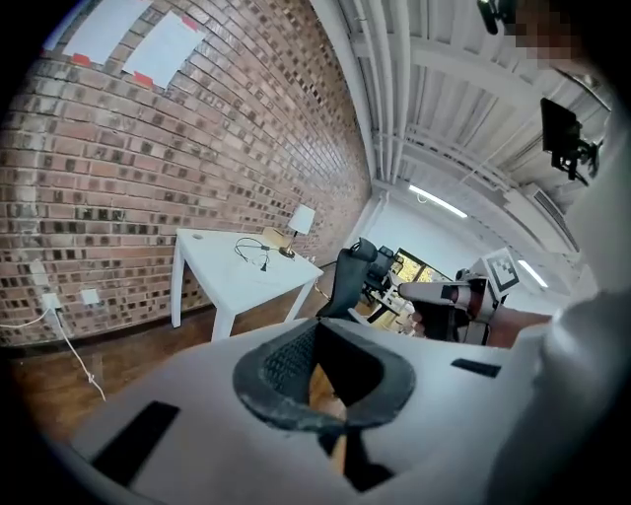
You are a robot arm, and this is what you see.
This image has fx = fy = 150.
What's the camera's distance to point [291, 301]?
A. 1.83 m
B. 3.38 m
C. 6.25 m
Answer: A.
Distance of point [400, 228] from the lens?
A. 6.46 m
B. 11.54 m
C. 3.61 m
Answer: C.
Tell me: point [208, 209] or point [375, 296], which is nearer the camera?
A. point [208, 209]
B. point [375, 296]
Answer: A.
Point [409, 201]: more than 1.8 m from the lens or not?
A. No
B. Yes
Answer: B.
Give me the direct distance from point [257, 279] to point [435, 192].
A. 0.98 m
B. 4.06 m
C. 2.00 m
D. 8.25 m
Answer: B.
